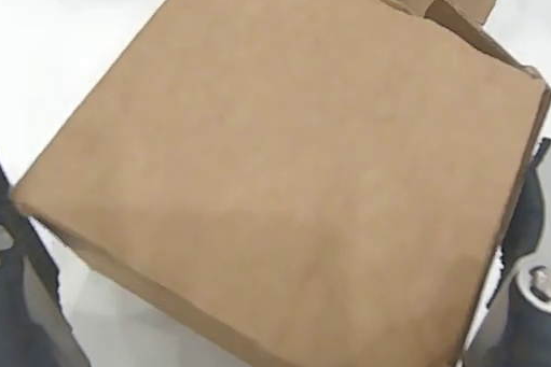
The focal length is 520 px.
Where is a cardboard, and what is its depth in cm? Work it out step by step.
Position in the image: (297, 163)
Endpoints: (127, 48), (488, 266)
Apparent size = sqrt((488 - 127)^2 + (266 - 48)^2) = 422 px
Actual size: about 8.1 cm
Depth = focal length * actual size / apparent size = 520 * 8.1 / 422 = 10.0 cm
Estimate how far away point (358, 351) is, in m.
0.087
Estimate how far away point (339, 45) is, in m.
0.104
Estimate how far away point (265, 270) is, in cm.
8.7
